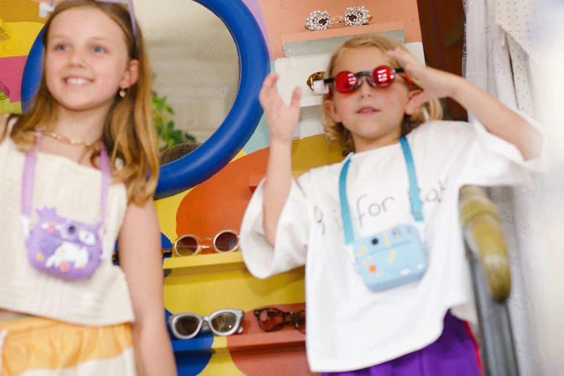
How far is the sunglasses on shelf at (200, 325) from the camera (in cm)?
179.6
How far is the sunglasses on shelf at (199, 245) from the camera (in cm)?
195.0
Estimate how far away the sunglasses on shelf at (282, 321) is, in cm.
180.4
